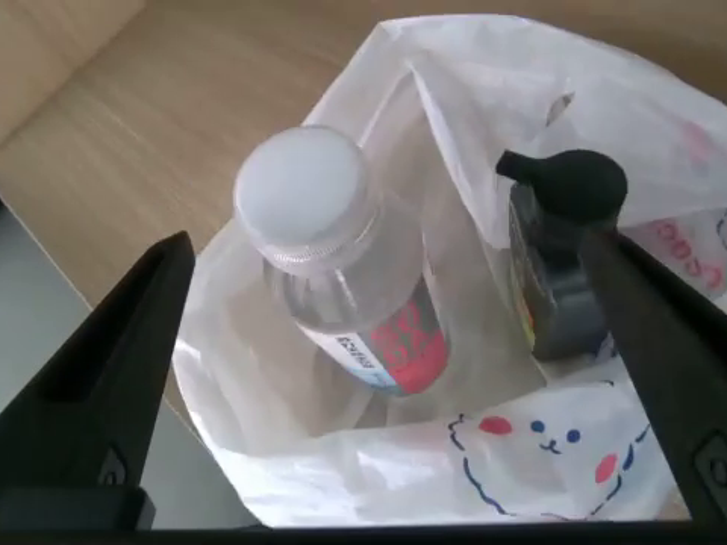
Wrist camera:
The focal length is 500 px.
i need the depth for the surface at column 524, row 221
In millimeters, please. 200 millimeters
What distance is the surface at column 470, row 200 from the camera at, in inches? 12.1 inches
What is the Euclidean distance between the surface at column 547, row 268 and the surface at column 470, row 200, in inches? 4.6 inches
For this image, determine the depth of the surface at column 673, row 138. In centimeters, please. 26.2 centimeters
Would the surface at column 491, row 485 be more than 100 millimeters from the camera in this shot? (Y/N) Y
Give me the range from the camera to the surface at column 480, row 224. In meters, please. 0.306 meters
